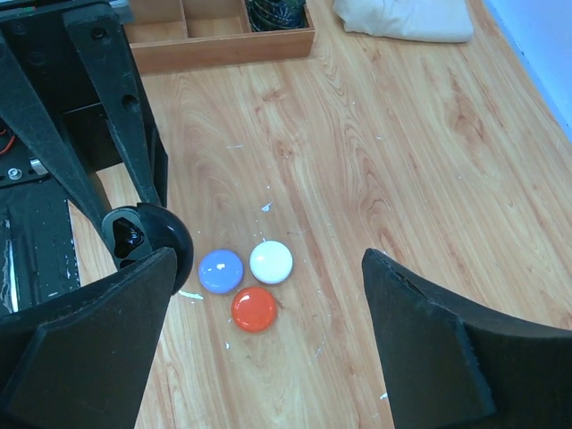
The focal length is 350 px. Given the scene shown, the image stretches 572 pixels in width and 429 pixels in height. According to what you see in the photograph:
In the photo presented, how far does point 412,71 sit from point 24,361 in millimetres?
587

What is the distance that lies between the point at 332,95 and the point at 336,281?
10.53 inches

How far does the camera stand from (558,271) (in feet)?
1.489

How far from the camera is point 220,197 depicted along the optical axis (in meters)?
0.433

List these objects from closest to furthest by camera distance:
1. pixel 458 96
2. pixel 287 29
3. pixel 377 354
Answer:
pixel 377 354, pixel 287 29, pixel 458 96

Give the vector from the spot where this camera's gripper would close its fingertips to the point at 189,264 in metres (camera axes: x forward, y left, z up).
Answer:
(0.020, 0.039, -0.006)

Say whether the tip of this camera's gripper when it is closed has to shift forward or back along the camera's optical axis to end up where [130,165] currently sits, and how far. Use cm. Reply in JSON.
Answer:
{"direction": "forward", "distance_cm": 3.3}

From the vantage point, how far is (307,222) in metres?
0.436

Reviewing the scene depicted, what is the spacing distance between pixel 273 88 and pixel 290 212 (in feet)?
0.610

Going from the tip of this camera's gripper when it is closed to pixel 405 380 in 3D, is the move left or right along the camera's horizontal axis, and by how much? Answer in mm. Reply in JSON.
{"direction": "right", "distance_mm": 42}

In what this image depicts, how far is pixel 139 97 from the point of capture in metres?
0.180

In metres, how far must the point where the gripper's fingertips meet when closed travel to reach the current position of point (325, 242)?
0.288

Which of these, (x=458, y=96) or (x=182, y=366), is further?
(x=458, y=96)

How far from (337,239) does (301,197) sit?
6.9 cm

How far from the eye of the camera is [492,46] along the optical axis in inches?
22.56

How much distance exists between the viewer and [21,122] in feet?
0.524

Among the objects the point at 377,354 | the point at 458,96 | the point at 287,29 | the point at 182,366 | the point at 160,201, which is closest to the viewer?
the point at 160,201

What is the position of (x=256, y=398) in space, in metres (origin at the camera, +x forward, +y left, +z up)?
(0.366, 0.029, -0.197)

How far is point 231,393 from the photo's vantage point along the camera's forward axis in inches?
14.36

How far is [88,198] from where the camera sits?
17.8 centimetres

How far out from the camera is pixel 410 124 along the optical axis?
50.2 cm

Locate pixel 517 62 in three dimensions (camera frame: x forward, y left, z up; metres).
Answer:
(0.568, -0.386, 0.248)

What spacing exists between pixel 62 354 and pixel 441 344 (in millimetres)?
83

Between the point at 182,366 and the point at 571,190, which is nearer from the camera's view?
the point at 182,366

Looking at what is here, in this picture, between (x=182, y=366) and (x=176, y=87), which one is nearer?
(x=182, y=366)

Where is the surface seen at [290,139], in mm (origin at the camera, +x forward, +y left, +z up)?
(471, -9, 98)

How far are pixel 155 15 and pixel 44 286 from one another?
1.275ft
